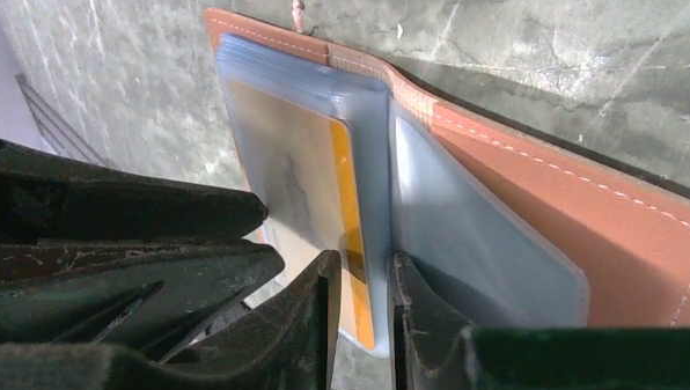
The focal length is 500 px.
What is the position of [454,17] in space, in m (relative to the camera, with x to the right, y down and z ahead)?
(0.023, -0.036, 0.101)

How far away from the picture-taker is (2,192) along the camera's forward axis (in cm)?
14.2

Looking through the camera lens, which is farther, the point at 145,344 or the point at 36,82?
the point at 36,82

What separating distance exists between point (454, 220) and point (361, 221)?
0.028m

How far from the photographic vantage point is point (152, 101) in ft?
0.884

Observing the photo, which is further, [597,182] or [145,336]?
[145,336]

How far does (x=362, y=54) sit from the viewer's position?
126 millimetres

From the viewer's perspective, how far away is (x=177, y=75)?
22.8cm

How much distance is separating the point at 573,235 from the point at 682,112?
0.101 ft

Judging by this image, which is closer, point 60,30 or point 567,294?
point 567,294

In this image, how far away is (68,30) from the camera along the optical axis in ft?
1.113

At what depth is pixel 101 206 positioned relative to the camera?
0.153 m

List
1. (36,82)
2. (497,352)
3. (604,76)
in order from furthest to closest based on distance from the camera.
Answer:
(36,82)
(604,76)
(497,352)

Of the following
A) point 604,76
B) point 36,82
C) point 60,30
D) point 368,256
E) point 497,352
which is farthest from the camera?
point 36,82

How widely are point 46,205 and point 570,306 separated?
0.140 meters

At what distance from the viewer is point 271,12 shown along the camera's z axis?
151 millimetres

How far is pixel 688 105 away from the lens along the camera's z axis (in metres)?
0.074

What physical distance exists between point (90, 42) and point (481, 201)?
28.6cm

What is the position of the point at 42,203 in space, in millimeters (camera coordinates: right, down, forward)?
(-85, 2, 147)

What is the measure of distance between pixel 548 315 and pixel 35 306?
0.117m

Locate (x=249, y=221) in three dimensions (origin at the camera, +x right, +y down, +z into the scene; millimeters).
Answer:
(-32, 9, 175)

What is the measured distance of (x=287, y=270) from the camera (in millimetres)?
189
